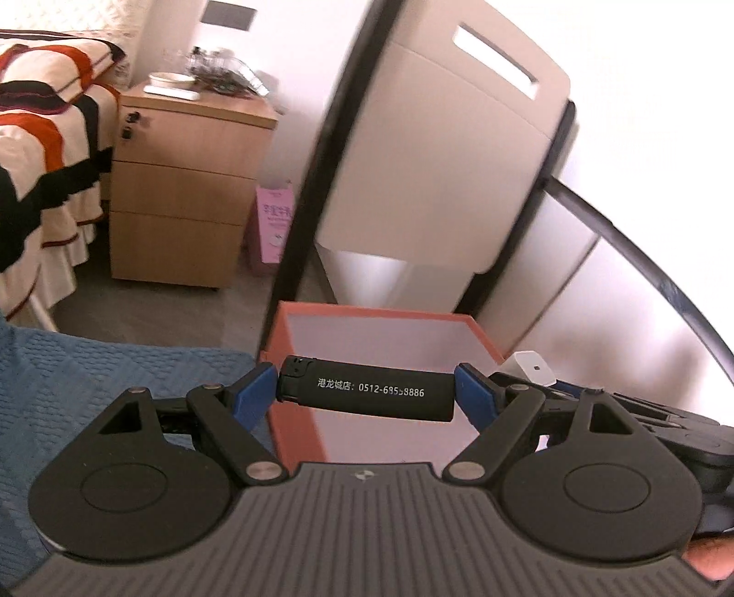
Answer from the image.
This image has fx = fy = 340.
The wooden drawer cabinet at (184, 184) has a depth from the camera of 75.4 cm.
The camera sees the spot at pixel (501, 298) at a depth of 53.5 cm.
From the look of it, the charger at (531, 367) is 18.4 cm from the camera.
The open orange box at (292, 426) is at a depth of 30.8 cm.
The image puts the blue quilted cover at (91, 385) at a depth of 28.7 cm.
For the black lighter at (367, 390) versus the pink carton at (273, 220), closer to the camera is the black lighter.
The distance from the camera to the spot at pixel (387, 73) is 28.4 cm.
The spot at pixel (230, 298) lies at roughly 106.0 cm from the camera.
